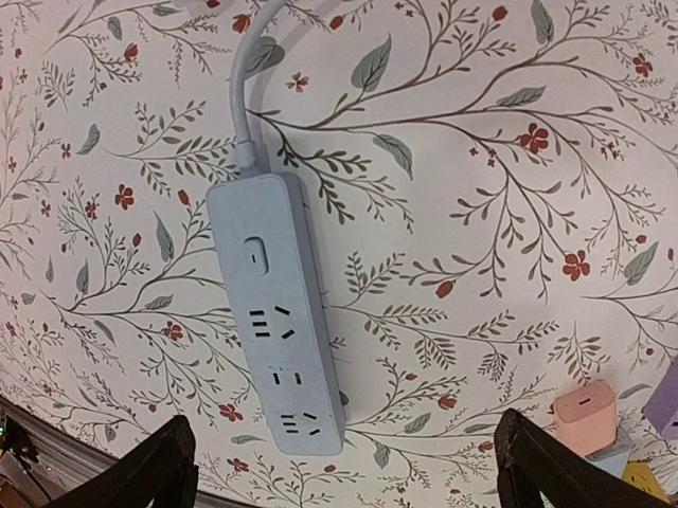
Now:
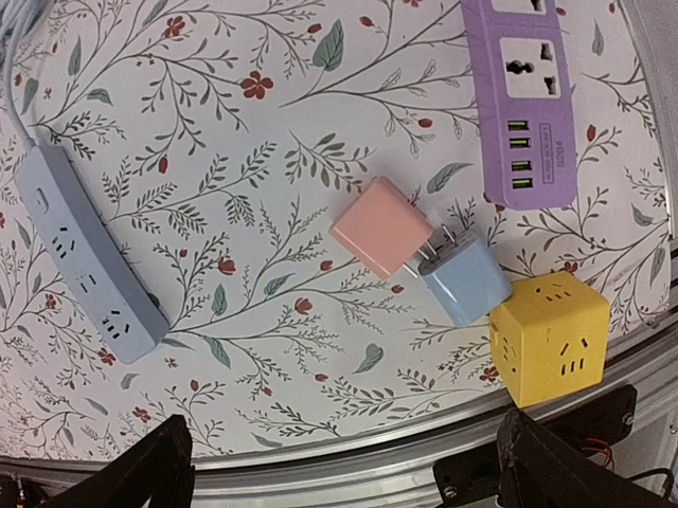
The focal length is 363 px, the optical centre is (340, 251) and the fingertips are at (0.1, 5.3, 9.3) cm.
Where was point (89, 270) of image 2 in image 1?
[299, 369]
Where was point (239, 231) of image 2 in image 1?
[481, 381]
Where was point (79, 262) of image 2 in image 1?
[288, 355]
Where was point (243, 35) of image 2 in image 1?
[592, 206]
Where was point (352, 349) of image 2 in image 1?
[493, 480]
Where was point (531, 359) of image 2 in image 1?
out of view
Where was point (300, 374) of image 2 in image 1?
[441, 486]
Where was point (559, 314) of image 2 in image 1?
out of view
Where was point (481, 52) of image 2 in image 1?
out of view
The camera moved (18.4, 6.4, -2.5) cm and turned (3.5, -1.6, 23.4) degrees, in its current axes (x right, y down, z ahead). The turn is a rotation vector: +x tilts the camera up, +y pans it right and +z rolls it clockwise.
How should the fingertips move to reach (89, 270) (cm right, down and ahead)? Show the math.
In image 1: (299, 369)
Lens distortion: too large to triangulate
Estimated depth ≈ 20.7 cm
Right of the camera ≈ -17.2 cm
Down from the camera ≈ 1.3 cm
From the fingertips = (right, down, depth) - fingertips = (-17.2, 1.3, 20.7) - (0.1, 5.3, 9.3) = (-17.3, -4.0, 11.4) cm
Is that point where the fingertips would close? no
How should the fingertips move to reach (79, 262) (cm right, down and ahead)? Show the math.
In image 1: (288, 355)
Lens distortion: too large to triangulate
Estimated depth ≈ 20.6 cm
Right of the camera ≈ -18.1 cm
Down from the camera ≈ 0.8 cm
From the fingertips = (right, down, depth) - fingertips = (-18.1, 0.8, 20.6) - (0.1, 5.3, 9.3) = (-18.2, -4.5, 11.3) cm
Is that point where the fingertips would close? no
